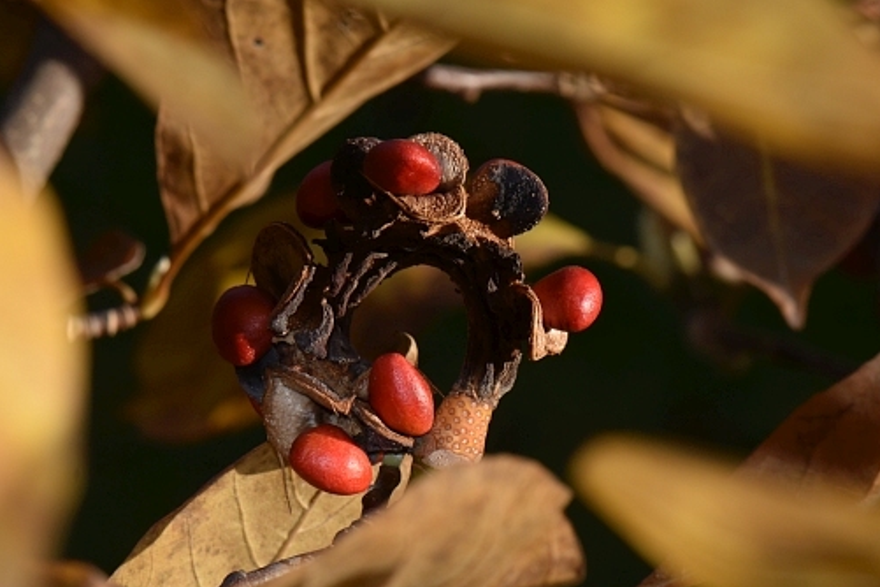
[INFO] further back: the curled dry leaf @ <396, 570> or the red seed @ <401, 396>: the red seed
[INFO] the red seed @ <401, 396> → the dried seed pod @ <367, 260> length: 0.017 meters
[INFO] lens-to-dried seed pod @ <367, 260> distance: 0.228 meters
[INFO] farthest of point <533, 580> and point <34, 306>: point <533, 580>
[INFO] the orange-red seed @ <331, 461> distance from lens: 0.227 meters
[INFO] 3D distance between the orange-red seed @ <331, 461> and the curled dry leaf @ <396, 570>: 0.040 meters
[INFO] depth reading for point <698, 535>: 0.153 meters
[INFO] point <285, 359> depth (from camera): 0.233 meters
